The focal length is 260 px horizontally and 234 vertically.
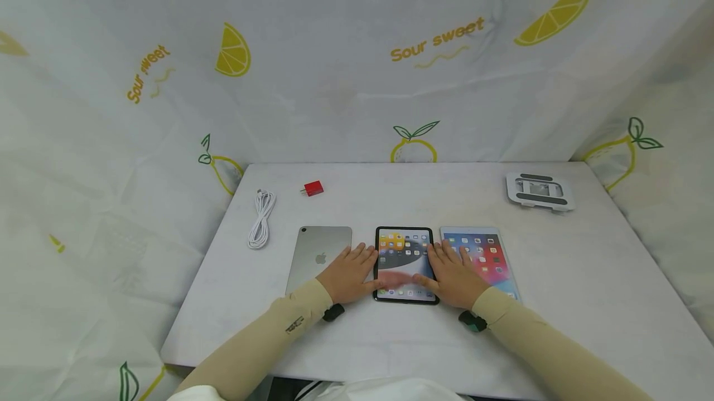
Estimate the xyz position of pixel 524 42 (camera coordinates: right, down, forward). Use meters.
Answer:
(0.341, -0.343, 0.507)

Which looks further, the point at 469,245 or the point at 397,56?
the point at 469,245

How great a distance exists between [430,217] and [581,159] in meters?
0.474

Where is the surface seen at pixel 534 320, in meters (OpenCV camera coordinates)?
(0.275, 0.199, 0.389)

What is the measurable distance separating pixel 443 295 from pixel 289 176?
53.5 centimetres

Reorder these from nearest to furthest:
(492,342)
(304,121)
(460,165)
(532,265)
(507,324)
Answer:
(507,324)
(492,342)
(532,265)
(304,121)
(460,165)

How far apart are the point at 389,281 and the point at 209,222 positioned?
48.9cm

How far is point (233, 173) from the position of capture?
813 millimetres

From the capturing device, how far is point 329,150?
74.2cm

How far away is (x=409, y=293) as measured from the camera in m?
0.539

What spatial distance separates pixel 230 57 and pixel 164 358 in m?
0.670

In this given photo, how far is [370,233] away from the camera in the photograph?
637mm

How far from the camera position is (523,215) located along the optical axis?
0.620 meters

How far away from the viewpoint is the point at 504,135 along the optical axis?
0.674m

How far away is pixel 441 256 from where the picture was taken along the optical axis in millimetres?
549

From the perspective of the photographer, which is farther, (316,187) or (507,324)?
(316,187)

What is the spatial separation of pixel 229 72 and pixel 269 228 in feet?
1.326

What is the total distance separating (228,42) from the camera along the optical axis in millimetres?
501

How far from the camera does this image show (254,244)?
0.638 m

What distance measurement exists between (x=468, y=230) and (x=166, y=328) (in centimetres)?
69.5

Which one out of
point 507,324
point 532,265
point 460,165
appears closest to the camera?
point 507,324

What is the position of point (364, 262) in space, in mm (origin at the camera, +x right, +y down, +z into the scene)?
(31, 143, 543)

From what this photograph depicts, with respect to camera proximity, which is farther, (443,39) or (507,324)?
(443,39)
